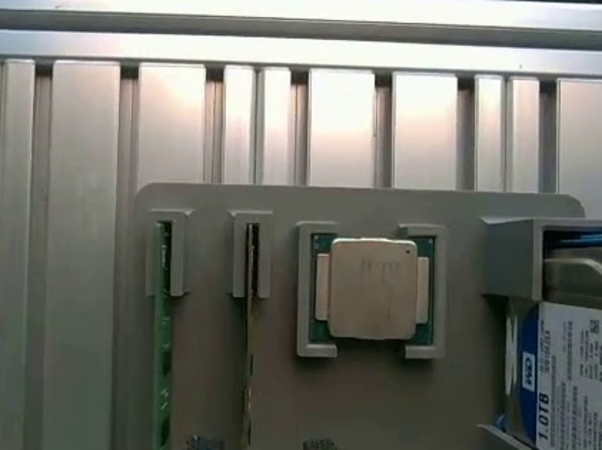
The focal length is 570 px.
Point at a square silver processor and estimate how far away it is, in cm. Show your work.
Position in the image: (372, 269)
Endpoints: (372, 239), (372, 339)
Apparent span = 339 - 239 = 100 px
Physical span ≈ 4.3 cm
Distance = focal length × physical span / apparent span = 570 × 4.3 / 100 = 24.5 cm
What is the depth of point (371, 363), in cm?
25.4
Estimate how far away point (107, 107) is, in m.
0.262
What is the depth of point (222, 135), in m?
0.264
